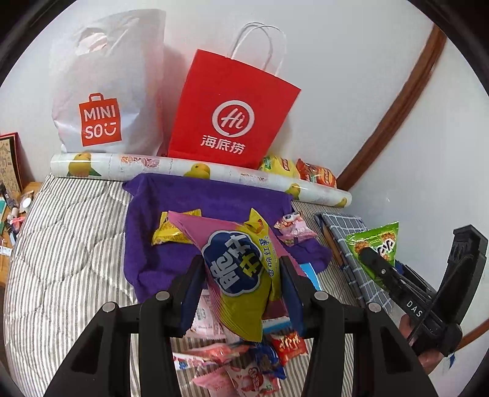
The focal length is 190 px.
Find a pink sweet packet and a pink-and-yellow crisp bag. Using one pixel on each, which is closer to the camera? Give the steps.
Pink sweet packet: pixel (291, 229), depth ≈ 36.1 cm
Pink-and-yellow crisp bag: pixel (235, 274), depth ≈ 9.9 cm
Compare the depths: 9.9 < 36.1
Closer to the camera: pink-and-yellow crisp bag
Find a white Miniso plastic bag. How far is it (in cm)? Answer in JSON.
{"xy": [107, 91], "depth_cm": 20.1}
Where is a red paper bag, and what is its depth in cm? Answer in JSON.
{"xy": [229, 112], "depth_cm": 33.3}
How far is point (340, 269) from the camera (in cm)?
40.5
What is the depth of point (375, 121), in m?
0.53
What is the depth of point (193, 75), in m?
0.26
